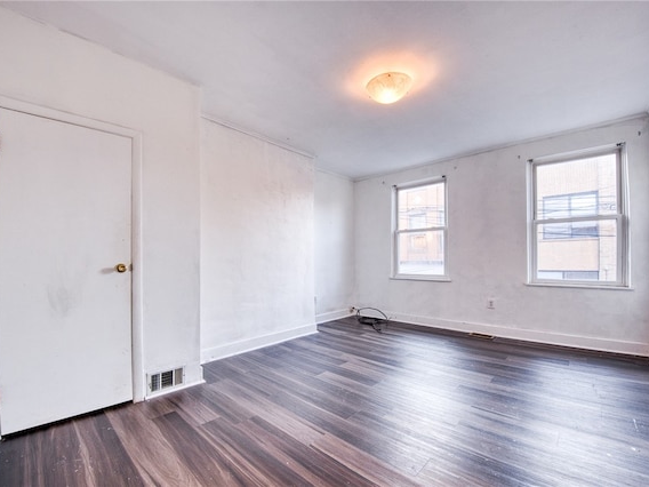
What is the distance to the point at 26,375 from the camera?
6.03 feet

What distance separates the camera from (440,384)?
252 centimetres

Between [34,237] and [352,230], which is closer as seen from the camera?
[34,237]

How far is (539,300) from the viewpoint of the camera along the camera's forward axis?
3759mm

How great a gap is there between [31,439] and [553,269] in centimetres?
502

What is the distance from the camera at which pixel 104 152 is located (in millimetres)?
2139

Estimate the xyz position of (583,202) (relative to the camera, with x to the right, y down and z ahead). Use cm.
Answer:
(303, -47, 356)

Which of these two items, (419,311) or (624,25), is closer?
(624,25)

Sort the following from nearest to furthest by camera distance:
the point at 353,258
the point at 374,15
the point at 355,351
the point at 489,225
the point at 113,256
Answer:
the point at 374,15 < the point at 113,256 < the point at 355,351 < the point at 489,225 < the point at 353,258

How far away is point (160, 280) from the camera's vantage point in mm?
2386

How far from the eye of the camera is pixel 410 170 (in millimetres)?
4970

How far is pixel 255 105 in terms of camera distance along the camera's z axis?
9.67 feet

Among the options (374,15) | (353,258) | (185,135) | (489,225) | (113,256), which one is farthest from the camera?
(353,258)

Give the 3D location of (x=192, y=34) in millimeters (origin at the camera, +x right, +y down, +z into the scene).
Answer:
(-877, -1387, 2013)

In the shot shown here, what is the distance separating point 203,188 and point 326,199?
2348mm

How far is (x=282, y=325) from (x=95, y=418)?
84.6 inches

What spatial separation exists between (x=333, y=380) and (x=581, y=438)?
166cm

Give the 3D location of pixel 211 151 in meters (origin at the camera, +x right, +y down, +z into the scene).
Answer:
(-1.19, -0.98, 3.21)

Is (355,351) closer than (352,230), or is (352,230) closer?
(355,351)

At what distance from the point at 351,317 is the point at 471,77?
3.97 metres

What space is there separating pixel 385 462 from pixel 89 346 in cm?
202

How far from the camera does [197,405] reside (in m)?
2.20

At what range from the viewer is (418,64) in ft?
7.49
